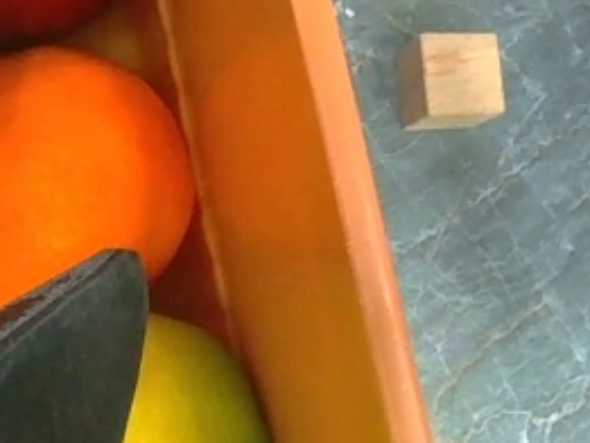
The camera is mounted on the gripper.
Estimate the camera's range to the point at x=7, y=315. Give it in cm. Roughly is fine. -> 12 centimeters
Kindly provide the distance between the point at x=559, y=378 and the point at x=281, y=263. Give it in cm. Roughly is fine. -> 18 centimeters
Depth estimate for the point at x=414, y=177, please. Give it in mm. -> 363 millimeters
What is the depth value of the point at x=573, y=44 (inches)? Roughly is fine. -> 15 inches
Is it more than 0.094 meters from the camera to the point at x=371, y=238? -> yep
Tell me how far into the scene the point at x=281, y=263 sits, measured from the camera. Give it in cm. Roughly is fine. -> 23 centimeters
